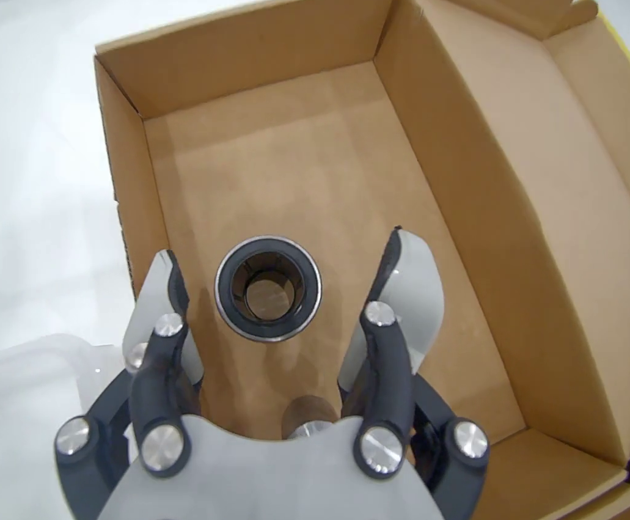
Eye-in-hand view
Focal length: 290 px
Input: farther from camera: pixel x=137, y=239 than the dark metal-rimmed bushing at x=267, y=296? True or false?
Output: False.
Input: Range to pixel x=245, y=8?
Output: Pixel x=245, y=8 sits about 16.7 centimetres away.
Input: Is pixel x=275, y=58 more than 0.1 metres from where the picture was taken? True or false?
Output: True.
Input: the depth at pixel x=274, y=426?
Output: Its depth is about 18.9 centimetres.
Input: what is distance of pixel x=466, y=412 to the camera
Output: Estimated at 20.1 centimetres.
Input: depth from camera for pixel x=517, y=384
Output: Around 20.1 centimetres.
